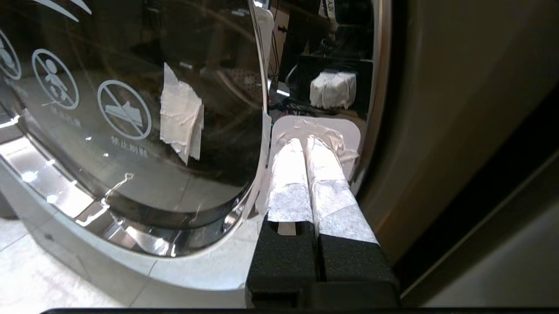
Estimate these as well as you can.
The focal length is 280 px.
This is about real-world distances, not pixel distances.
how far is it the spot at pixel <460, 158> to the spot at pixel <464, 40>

8.3 cm

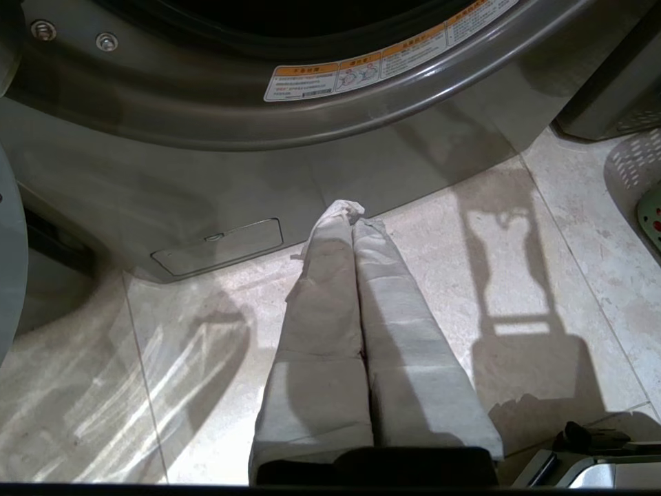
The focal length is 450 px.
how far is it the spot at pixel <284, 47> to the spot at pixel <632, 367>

65.8 cm

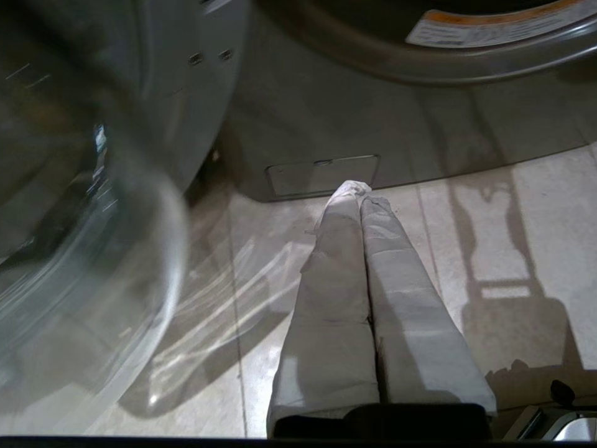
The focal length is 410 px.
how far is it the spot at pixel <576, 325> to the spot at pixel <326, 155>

50.5 cm

